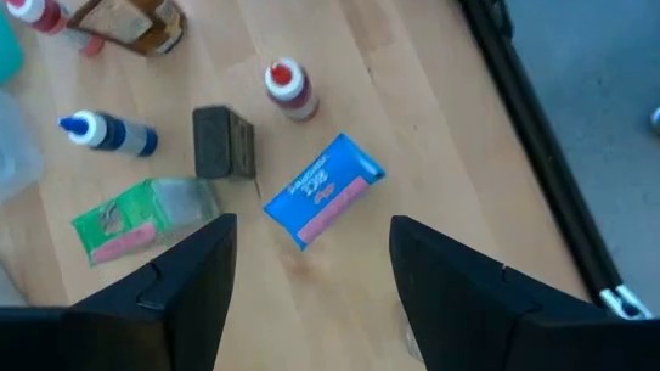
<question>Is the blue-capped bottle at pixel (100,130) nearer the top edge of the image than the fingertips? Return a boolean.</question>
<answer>True.</answer>
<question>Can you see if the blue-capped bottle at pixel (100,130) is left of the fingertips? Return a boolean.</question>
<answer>True</answer>
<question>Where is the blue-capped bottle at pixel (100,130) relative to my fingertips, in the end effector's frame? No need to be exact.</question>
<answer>Move 16 centimeters left, 3 centimeters down and 22 centimeters forward.</answer>
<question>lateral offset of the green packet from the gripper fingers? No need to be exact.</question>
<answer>Roughly 10 centimeters left for the green packet.</answer>
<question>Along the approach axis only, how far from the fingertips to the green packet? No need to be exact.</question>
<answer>Approx. 15 centimeters.</answer>
